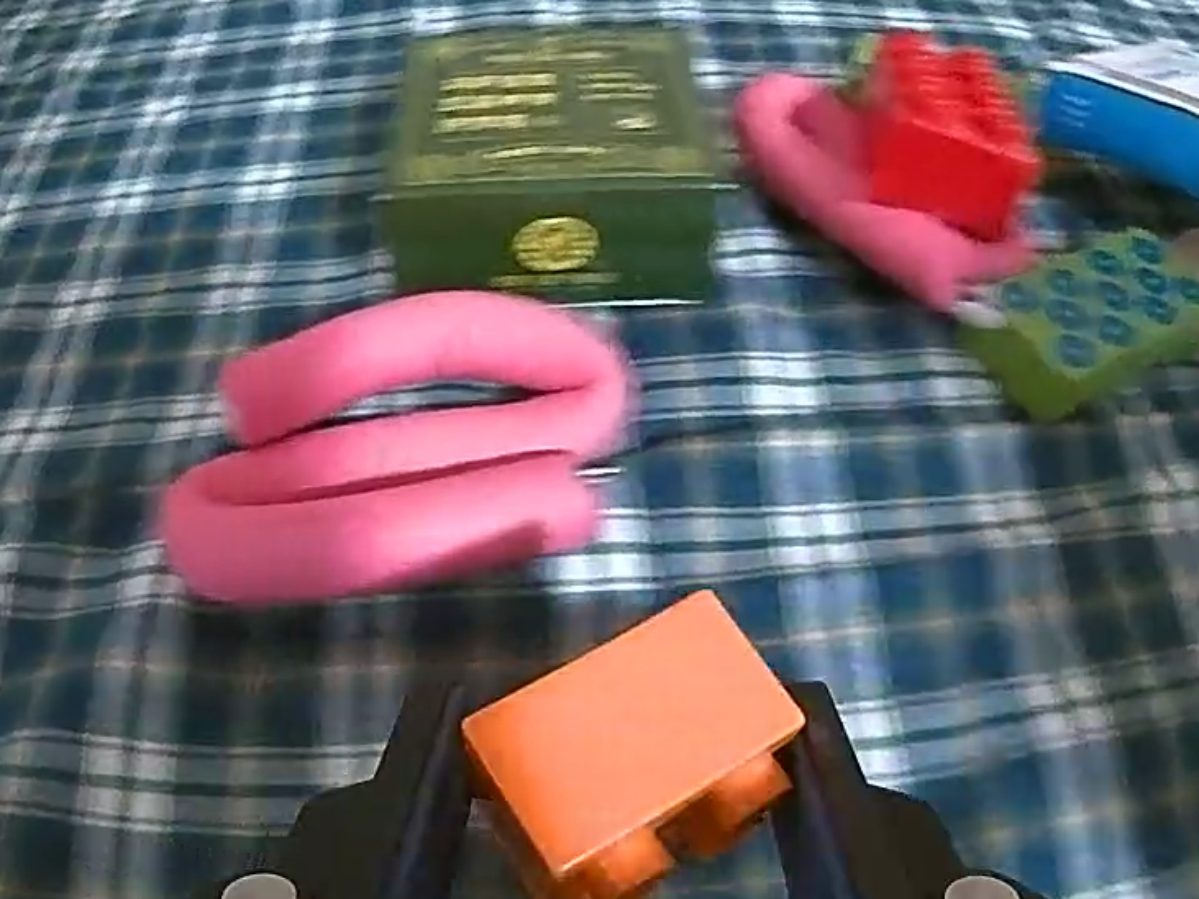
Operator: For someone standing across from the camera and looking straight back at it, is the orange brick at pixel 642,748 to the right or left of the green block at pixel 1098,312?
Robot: right
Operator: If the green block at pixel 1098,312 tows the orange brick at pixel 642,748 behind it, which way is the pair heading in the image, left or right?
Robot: right
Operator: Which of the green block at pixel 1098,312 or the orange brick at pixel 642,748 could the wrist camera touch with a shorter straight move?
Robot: the orange brick
